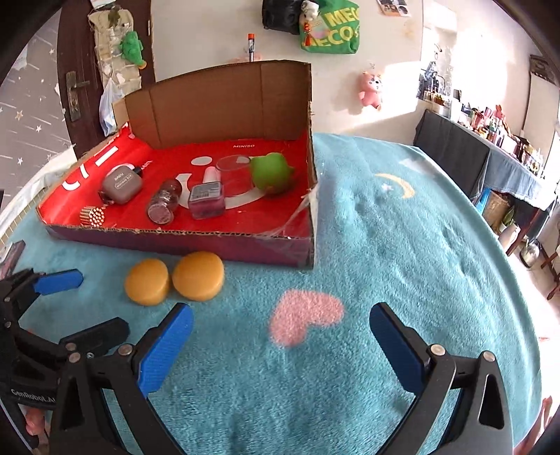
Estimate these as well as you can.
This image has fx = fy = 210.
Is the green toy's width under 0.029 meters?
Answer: nope
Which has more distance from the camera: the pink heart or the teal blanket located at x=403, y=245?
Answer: the teal blanket
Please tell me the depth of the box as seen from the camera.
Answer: 0.136 meters
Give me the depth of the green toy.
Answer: 0.202 meters
